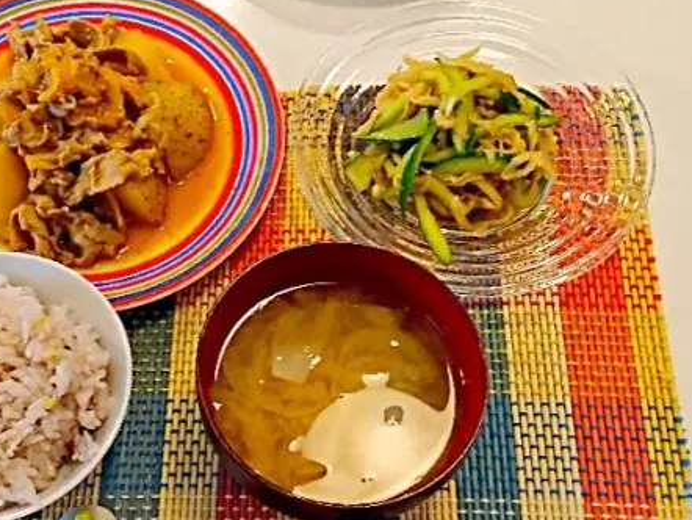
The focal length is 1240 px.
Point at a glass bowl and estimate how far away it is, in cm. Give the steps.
Position in the image: (539, 66)
Endpoints: (298, 104), (648, 185)
Apparent size = sqrt((648 - 298)^2 + (185 - 104)^2) = 359 px
True size ≈ 17.5 cm
Depth = focal length * true size / apparent size = 1240 * 17.5 / 359 = 60.4 cm
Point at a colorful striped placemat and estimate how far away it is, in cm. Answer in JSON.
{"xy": [171, 494], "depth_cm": 53.5}
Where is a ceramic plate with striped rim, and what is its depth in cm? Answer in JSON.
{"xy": [129, 11], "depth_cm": 64.0}
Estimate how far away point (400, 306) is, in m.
0.531
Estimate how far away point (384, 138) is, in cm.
58.1
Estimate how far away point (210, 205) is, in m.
0.586
